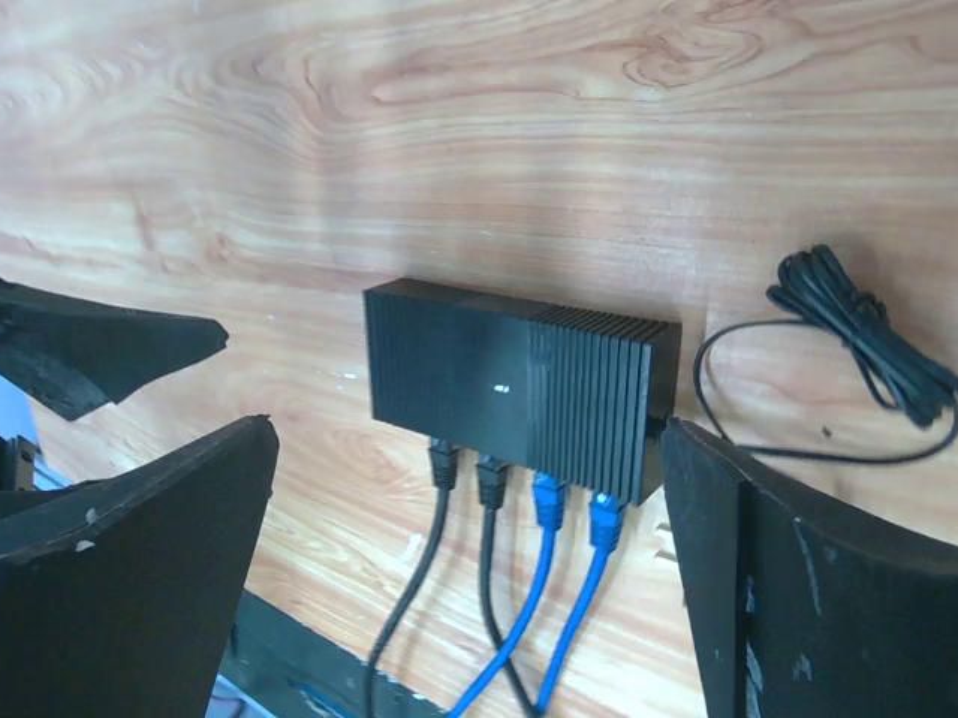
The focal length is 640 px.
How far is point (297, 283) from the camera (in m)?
0.365
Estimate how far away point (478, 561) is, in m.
0.340
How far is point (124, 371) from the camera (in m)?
0.268
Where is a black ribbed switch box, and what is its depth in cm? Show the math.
Location: (529, 380)
Opposite edges: (501, 458), (527, 301)
Apparent size = sqrt((527 - 501)^2 + (458 - 301)^2) = 159 px
Actual size ≈ 6.7 cm
Distance = focal length * actual size / apparent size = 640 * 6.7 / 159 = 27.0 cm
